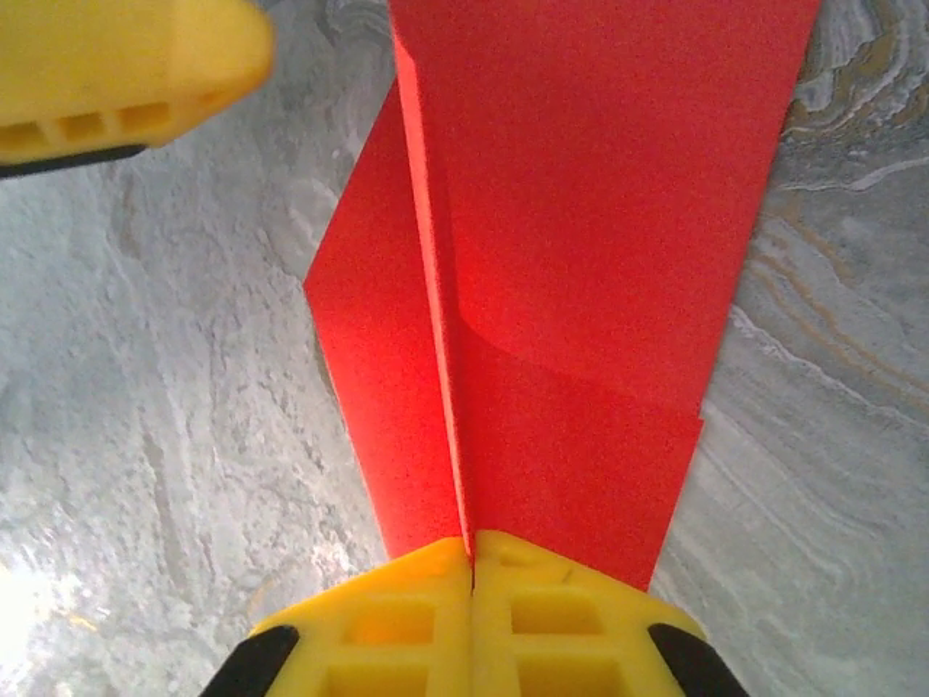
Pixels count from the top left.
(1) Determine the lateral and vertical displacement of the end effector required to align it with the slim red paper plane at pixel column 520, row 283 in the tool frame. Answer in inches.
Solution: 0.4 to the right, then 1.3 up
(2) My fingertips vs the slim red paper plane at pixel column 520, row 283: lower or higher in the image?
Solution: lower
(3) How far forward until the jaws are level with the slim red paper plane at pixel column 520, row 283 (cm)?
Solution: 4.7
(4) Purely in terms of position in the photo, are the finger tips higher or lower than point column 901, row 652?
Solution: higher
